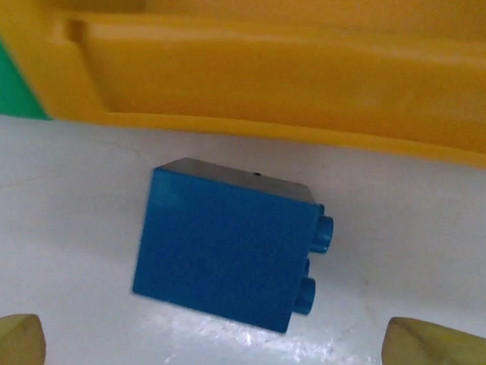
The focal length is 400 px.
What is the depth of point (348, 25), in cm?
10.3
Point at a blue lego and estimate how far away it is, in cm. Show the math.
Location: (229, 235)
Edge pixels: (144, 221), (309, 263)
Apparent size = √((309 − 144)² + (263 − 221)²) = 170 px
Actual size ≈ 3.8 cm
Distance from the camera = focal length × actual size ÷ apparent size = 400 × 3.8 ÷ 170 = 8.9 cm
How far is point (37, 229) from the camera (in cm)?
13.2
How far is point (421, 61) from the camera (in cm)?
6.3
